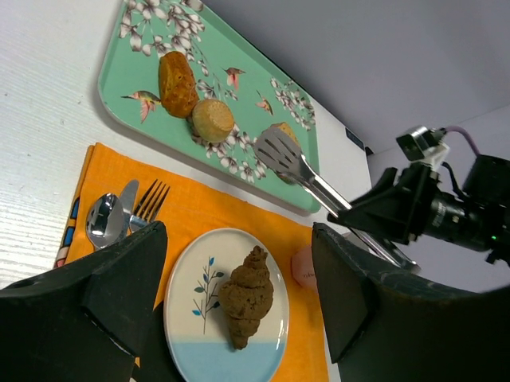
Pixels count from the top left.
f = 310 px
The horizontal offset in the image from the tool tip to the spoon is one hundred thirty-nine millimetres left.
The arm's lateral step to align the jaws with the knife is one hundred thirty-one millimetres left.
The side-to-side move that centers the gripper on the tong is thirty-six millimetres right.
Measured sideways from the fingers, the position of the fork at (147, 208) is one hundred twelve millimetres left.
